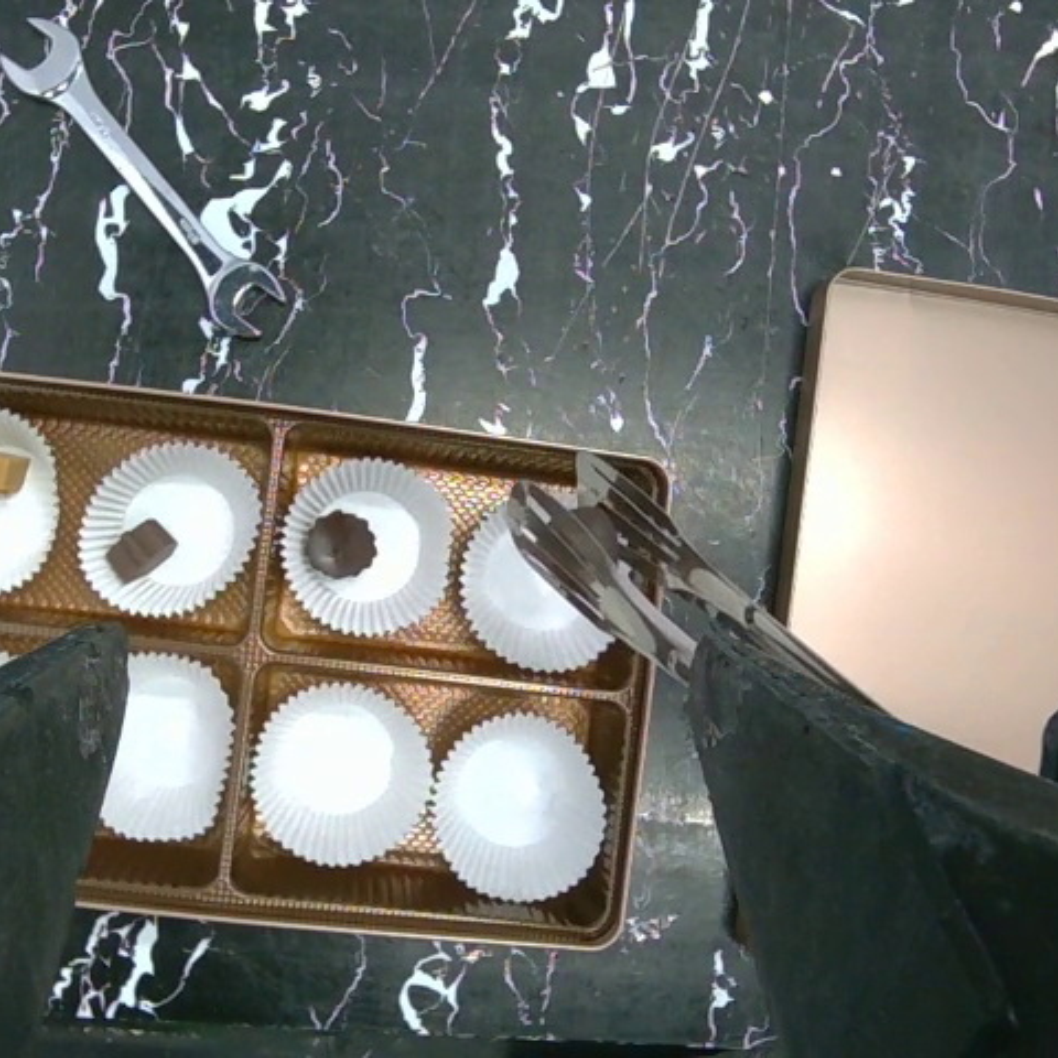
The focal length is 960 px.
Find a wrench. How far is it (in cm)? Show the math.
Position in the image: (56, 82)
Opposite edges: (43, 60), (244, 298)
Span in the image = √((244 − 43)² + (298 − 60)²) = 312 px
Real span ≈ 13.9 cm
Distance = focal length × real span ÷ span in the image = 960 × 13.9 ÷ 312 = 42.8 cm
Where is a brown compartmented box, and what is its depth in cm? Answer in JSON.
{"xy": [225, 876], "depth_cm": 37.2}
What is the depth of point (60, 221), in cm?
42.4
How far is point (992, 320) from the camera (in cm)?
45.3
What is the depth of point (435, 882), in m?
0.401
